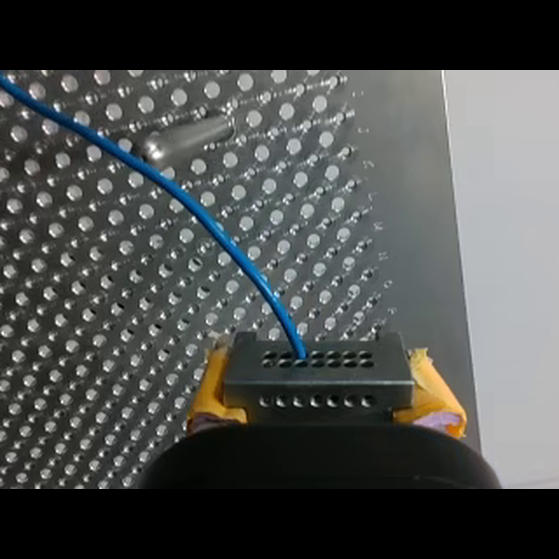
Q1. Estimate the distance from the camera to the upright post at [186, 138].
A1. 21.2 cm.

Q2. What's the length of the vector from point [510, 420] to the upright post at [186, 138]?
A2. 31.8 cm.

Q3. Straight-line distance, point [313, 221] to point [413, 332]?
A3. 10.6 cm.

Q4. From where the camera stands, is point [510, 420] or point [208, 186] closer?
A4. Point [208, 186].

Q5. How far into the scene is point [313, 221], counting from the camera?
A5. 33.7 cm.

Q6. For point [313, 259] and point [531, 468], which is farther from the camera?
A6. Point [531, 468].

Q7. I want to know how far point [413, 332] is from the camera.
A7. 36.0 cm.

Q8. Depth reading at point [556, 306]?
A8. 35.5 cm.

